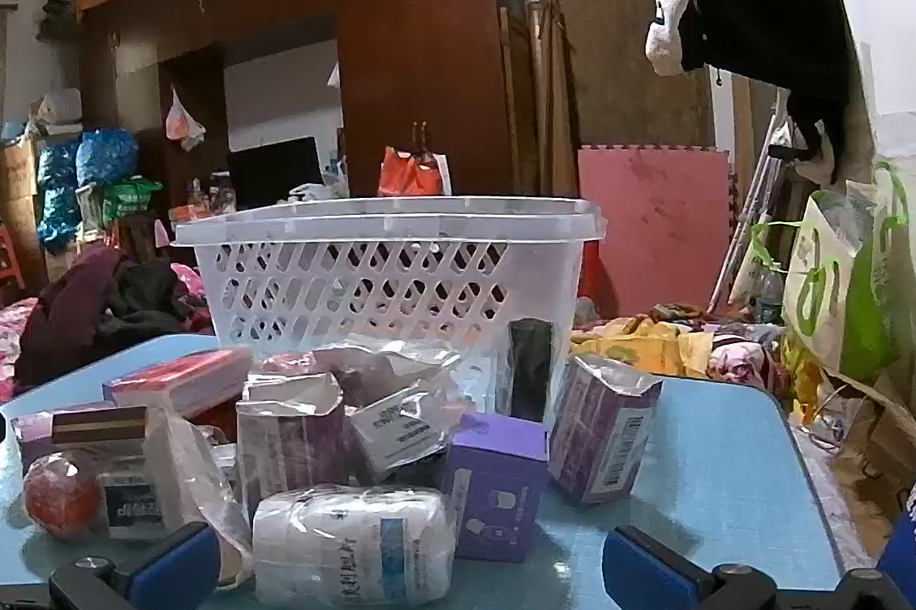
- Sorting by position in the frame with the lowest in the image listed first, which of the dark wooden wardrobe seen at (x=422, y=31) or the wrapped white bottle seen at (x=353, y=547) comes first?
- The wrapped white bottle.
- A time-of-flight sensor at the camera times light round trips. Which gives the longer round trip: the wrapped white bottle seen at (x=353, y=547) or the dark wooden wardrobe seen at (x=422, y=31)?
- The dark wooden wardrobe.
- If this image were split down the middle into two tiles, which tile would lack the taller purple box seen at (x=604, y=430), right or left?
- Left.
